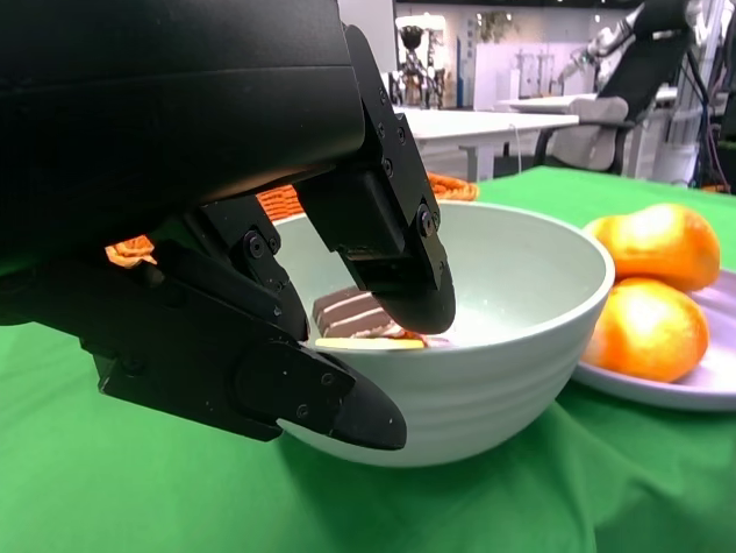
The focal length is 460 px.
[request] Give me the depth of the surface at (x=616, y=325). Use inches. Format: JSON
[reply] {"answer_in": 10.7}
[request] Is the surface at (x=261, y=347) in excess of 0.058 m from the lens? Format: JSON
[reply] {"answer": true}
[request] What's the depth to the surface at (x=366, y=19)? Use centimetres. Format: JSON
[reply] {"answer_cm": 129.2}
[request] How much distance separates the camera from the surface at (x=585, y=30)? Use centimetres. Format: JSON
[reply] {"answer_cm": 524.7}
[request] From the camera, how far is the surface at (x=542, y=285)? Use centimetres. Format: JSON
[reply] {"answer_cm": 25.8}
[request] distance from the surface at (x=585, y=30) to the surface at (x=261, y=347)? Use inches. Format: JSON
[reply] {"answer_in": 253.8}
